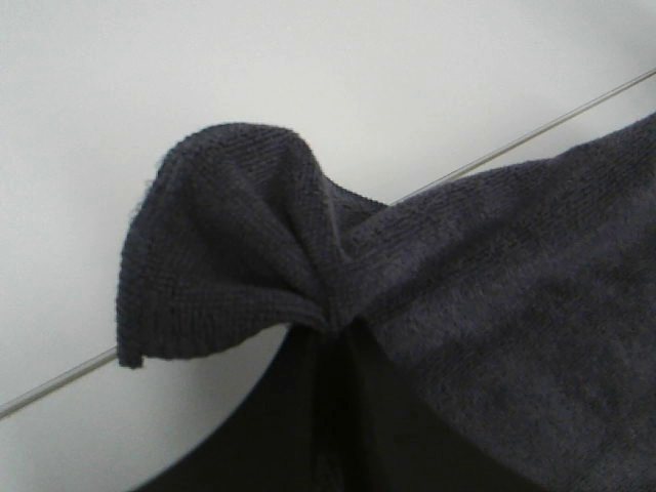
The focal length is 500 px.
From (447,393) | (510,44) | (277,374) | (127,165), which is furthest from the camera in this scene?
(510,44)

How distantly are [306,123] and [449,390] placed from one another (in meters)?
0.146

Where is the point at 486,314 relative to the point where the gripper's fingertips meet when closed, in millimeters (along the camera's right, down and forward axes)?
(52, -2, 44)

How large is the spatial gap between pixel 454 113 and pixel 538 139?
0.044m

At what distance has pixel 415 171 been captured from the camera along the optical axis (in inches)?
9.52

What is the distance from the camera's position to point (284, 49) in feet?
0.905

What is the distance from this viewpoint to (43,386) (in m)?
0.179

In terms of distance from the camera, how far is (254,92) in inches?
10.16

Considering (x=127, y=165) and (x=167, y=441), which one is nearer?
(x=167, y=441)

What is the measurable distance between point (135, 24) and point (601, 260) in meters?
0.253

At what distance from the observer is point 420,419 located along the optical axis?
77mm

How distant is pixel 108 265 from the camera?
20.4cm

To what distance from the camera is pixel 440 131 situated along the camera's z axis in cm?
25.6

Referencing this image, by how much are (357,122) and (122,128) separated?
112mm

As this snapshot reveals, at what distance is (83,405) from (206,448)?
0.133 meters

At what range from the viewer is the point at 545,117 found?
0.268 m

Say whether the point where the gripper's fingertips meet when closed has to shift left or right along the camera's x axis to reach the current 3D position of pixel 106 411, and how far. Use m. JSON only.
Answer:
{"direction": "left", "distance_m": 0.076}

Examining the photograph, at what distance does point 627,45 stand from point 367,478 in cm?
32.7

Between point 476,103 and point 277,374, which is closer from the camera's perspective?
point 277,374

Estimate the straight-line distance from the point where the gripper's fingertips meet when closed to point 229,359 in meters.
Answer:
0.080

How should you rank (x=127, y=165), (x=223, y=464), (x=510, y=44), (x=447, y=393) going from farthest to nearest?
(x=510, y=44) > (x=127, y=165) > (x=447, y=393) > (x=223, y=464)

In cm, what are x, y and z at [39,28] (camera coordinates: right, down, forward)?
(-15.0, -10.2, 26.7)

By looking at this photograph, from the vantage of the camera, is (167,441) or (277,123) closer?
(167,441)

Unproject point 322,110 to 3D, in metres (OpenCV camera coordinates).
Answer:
(-0.002, -0.057, 0.256)

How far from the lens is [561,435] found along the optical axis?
0.523ft

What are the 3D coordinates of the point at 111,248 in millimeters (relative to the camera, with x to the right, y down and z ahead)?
(-88, 10, 208)

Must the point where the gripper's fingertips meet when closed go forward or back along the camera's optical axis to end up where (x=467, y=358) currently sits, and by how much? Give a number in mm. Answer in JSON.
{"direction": "forward", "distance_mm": 39}
